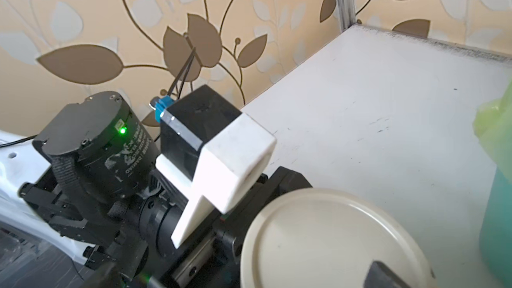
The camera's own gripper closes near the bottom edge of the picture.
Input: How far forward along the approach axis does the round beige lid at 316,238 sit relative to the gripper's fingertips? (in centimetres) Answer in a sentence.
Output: In the pointing direction, the distance still to close between the jaws and the round beige lid at 316,238 is 2.3 cm.
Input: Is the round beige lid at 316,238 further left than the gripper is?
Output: no
